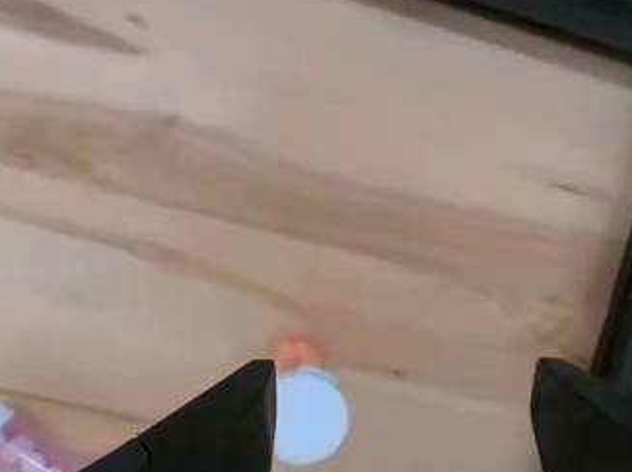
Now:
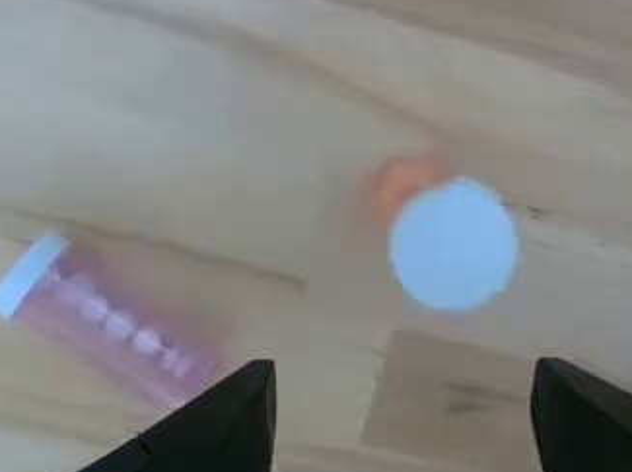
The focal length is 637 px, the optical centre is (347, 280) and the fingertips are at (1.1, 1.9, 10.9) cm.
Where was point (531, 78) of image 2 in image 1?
[386, 274]
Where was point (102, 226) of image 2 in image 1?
[45, 395]
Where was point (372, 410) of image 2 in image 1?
out of view
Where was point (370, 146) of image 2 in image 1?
[260, 328]
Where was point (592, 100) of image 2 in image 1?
[434, 288]
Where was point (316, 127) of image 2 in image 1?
[217, 315]
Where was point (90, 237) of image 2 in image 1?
[32, 406]
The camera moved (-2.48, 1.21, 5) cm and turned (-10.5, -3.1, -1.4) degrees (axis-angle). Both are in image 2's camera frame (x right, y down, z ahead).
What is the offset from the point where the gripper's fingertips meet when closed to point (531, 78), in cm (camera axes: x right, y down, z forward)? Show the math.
Same point in image 1: (386, 274)
Lens distortion: small
Corrected for the turn = (386, 274) rotated by (10.5, 3.1, 1.4) degrees = (423, 157)
Shift in x = 423 − 531 = -108 px
Pixels from centre = 423 − 347 = 76 px
Depth = (focal length × move right − pixels from centre × move ahead) ÷ shift = (637 × (-2.48) − 76 × 5) ÷ (-108) = (-1579.76 − 380) ÷ (-108) = -1959.76 ÷ (-108) = 18.1 cm
Right of the camera = (x − centre x) × depth ÷ focal length = (531 − 347) × 18.1 ÷ 637 = 5.2 cm
Down from the camera = (y − centre y) × depth ÷ focal length = (78 − 280) × 18.1 ÷ 637 = -5.7 cm
From the fingertips = (right, down, depth) − fingertips = (5.2, -5.7, 18.1) − (1.1, 1.9, 10.9) = (4.1, -7.6, 7.2) cm
Between the fingers? no
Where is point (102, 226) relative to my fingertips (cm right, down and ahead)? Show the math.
Same point in image 1: (45, 395)
Lens distortion: small
Corrected for the turn = (45, 395) rotated by (10.5, 3.1, 1.4) degrees = (89, 269)
Shift in y = 269 − 226 = 43 px
Pixels from centre = 269 − 280 = -11 px
Depth = (focal length × move down − pixels from centre × move ahead) ÷ shift = (637 × 1.21 − (-11) × 5) ÷ 43 = (770.77 − (-55)) ÷ 43 = 825.77 ÷ 43 = 19.2 cm
Right of the camera = (x − centre x) × depth ÷ focal length = (102 − 347) × 19.2 ÷ 637 = -7.4 cm
Down from the camera = (y − centre y) × depth ÷ focal length = (226 − 280) × 19.2 ÷ 637 = -1.6 cm
From the fingertips = (right, down, depth) − fingertips = (-7.4, -1.6, 19.2) − (1.1, 1.9, 10.9) = (-8.5, -3.5, 8.3) cm
Between the fingers? no
